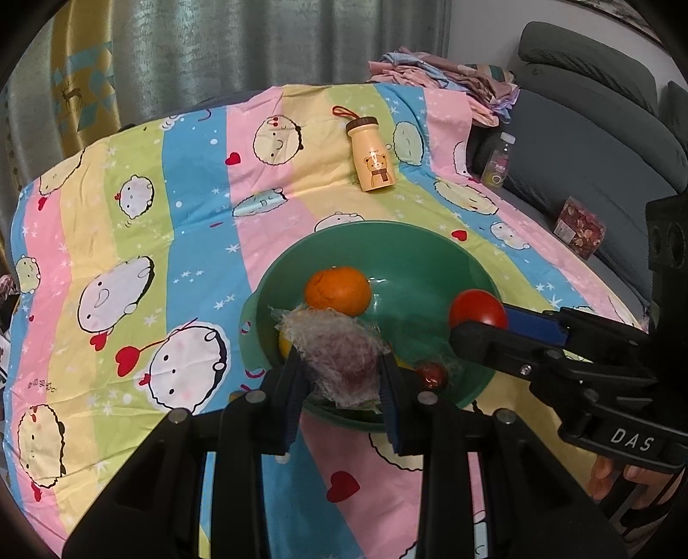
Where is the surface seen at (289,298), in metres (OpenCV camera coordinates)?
(-0.054, 0.017, 0.250)

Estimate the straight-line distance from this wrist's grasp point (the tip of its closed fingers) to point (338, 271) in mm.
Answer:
128

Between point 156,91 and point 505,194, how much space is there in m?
1.053

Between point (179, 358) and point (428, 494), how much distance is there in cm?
27.5

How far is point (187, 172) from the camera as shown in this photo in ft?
1.213

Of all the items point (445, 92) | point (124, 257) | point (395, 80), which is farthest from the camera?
point (395, 80)

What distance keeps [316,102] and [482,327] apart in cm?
50.6

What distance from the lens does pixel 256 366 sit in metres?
0.166

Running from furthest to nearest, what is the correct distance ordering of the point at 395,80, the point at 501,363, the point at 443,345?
the point at 395,80
the point at 443,345
the point at 501,363

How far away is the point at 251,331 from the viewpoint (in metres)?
0.184

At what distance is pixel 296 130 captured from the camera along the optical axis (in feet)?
1.393

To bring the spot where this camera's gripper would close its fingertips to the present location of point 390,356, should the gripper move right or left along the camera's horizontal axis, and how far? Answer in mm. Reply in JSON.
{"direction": "right", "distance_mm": 19}

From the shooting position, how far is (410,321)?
27.8 centimetres

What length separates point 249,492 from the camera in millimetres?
41

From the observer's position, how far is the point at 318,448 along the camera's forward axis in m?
0.187

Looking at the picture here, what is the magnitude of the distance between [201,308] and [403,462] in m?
0.271

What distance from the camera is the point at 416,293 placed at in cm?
29.5

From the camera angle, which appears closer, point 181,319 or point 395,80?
point 181,319

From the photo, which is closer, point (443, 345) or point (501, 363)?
point (501, 363)

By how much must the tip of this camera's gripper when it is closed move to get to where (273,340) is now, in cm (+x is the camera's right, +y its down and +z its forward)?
(-5.8, 1.4, 7.4)

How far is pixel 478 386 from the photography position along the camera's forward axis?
14.8cm

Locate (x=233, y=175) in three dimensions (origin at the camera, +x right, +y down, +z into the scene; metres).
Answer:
(-0.194, -0.184, 0.404)

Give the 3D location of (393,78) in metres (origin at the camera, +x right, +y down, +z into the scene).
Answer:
(0.128, -0.535, 0.538)

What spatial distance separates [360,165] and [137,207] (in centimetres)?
41.8

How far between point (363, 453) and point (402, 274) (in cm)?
19.6

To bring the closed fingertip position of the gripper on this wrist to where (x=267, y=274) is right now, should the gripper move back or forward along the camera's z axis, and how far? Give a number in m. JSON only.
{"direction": "forward", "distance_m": 0.092}

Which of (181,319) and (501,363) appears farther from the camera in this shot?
(181,319)
